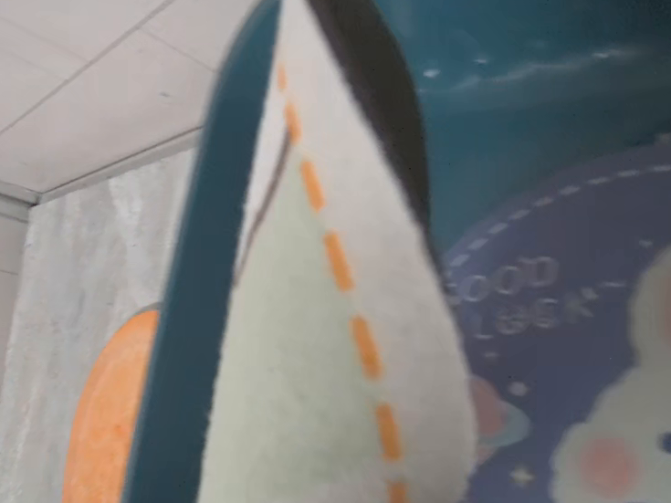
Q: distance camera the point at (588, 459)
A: 18.3 cm
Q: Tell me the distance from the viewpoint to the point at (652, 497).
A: 17.1 cm
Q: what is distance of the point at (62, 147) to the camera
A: 51.8 cm
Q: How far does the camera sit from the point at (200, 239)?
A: 25.0 cm
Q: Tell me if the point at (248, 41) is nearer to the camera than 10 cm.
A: No
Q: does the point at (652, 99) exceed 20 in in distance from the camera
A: No
